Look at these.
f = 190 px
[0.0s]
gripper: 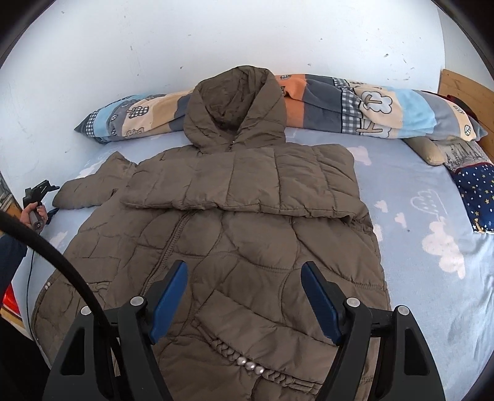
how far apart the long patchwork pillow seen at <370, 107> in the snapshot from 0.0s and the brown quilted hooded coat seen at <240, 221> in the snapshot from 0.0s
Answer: Approximately 48 centimetres.
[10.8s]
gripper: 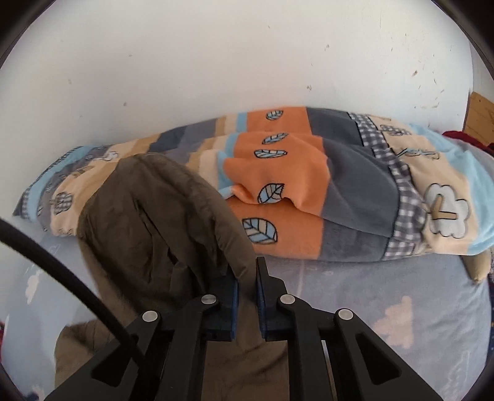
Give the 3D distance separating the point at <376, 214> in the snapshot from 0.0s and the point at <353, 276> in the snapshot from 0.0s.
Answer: Approximately 16 centimetres.
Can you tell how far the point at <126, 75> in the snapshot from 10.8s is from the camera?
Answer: Approximately 48 centimetres.
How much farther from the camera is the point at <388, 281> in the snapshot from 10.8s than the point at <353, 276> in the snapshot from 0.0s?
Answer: 7 centimetres.
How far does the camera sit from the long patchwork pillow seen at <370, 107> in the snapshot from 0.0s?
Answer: Approximately 38 centimetres.
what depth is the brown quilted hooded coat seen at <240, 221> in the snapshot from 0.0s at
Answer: Approximately 24 centimetres.
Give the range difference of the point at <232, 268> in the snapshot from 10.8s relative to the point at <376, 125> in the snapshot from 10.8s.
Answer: Approximately -25 centimetres.
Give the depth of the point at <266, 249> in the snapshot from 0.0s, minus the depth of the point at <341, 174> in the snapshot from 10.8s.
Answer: -3 centimetres.
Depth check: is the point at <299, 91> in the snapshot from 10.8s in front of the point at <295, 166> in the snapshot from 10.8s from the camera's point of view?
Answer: No.
